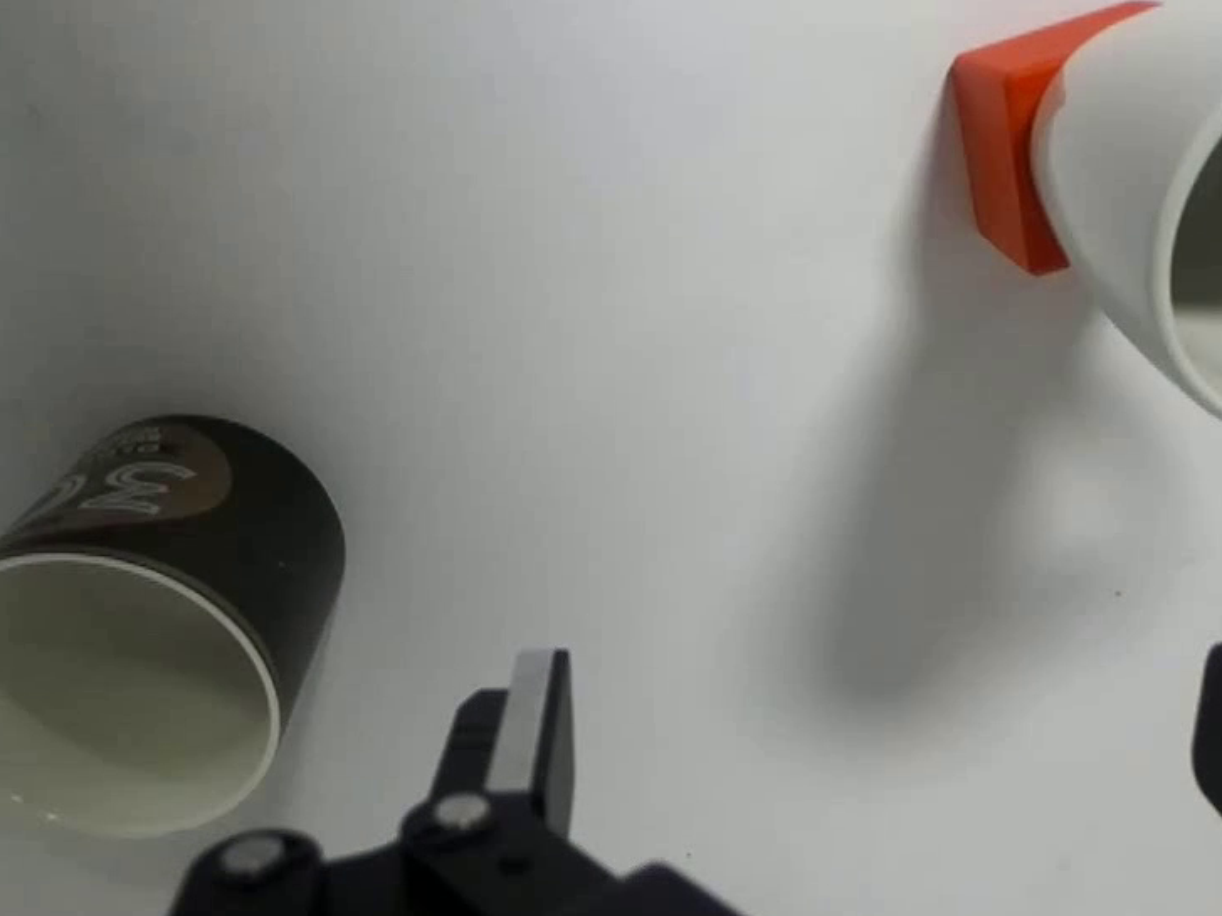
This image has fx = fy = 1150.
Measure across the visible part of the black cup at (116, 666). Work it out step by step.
Real size ≈ 12.1 cm
Edge pixels: (16, 800), (282, 448)
Apparent size = √((282 - 16)² + (800 - 448)²) = 441 px
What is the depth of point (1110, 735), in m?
0.419
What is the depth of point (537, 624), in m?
0.390
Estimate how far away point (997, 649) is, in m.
0.400
